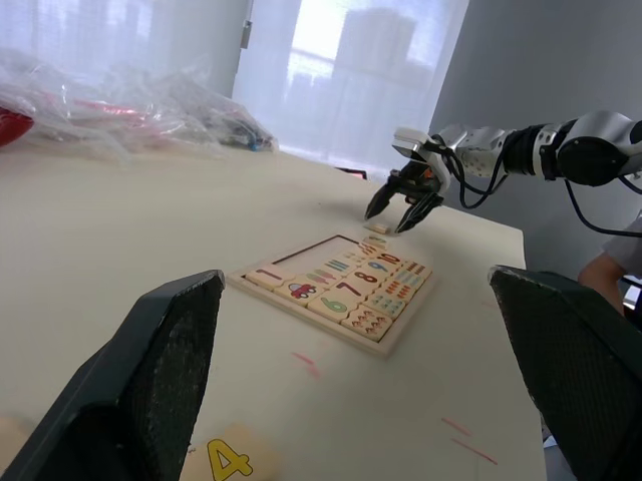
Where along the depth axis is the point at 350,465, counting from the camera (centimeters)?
Roughly 15.9 cm
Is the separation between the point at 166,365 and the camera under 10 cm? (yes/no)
Yes
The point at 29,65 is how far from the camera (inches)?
Roughly 20.8 in
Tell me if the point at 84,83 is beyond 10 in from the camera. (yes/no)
Yes
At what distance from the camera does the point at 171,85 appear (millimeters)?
Roughly 731 mm
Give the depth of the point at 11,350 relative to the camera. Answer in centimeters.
Roughly 17.2 cm
